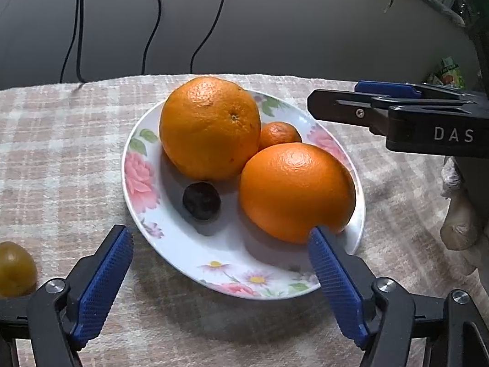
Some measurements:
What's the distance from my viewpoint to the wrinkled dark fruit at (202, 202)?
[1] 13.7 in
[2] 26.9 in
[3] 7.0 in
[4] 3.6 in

3

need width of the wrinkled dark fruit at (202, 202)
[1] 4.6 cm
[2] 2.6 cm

2

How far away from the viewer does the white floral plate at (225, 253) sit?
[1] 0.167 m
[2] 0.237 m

1

